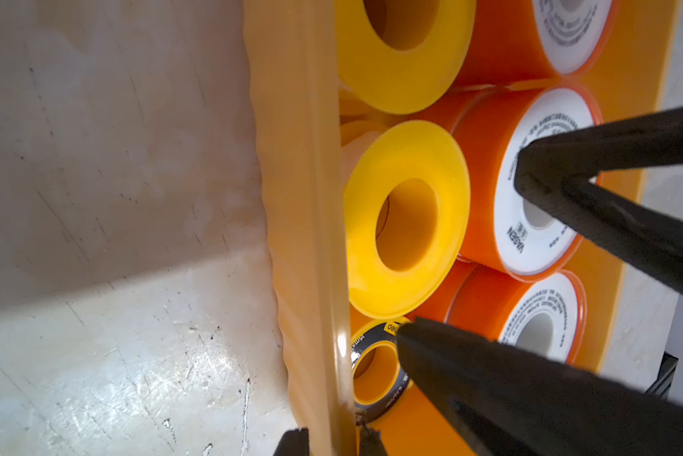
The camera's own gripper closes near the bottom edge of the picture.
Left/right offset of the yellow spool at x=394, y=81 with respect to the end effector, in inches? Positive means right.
0.7
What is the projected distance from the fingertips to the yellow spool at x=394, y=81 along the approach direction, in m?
0.041
